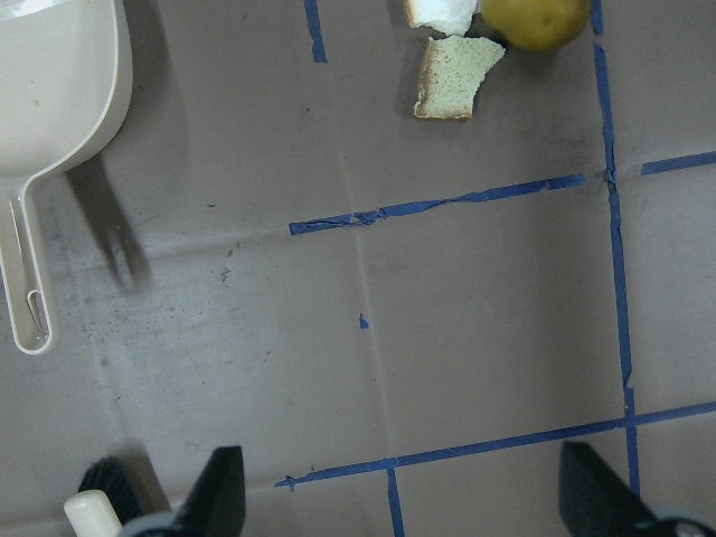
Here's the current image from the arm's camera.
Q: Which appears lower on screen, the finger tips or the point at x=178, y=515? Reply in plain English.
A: The point at x=178, y=515 is lower in the picture.
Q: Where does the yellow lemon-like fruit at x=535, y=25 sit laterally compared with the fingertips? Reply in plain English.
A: 0.121 m to the right, roughly.
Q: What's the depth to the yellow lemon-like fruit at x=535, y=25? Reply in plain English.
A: Maybe 0.396 m.
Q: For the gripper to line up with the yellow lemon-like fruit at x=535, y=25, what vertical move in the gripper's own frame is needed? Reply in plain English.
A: Roughly 0.216 m up.
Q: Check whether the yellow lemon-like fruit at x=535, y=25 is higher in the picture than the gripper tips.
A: Yes.
